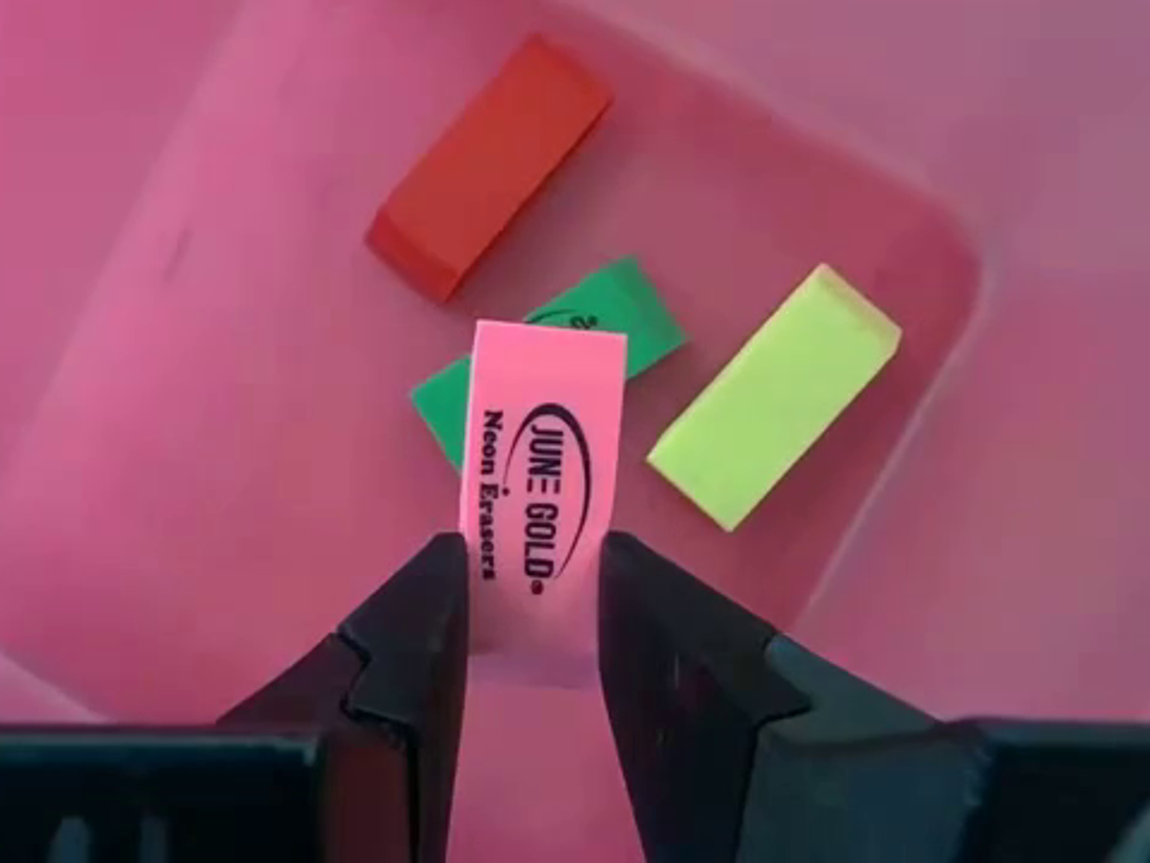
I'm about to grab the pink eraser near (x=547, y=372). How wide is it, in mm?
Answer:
Approx. 20 mm
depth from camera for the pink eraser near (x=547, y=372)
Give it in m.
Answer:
Approx. 0.104 m
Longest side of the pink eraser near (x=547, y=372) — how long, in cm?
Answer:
Approx. 4.3 cm
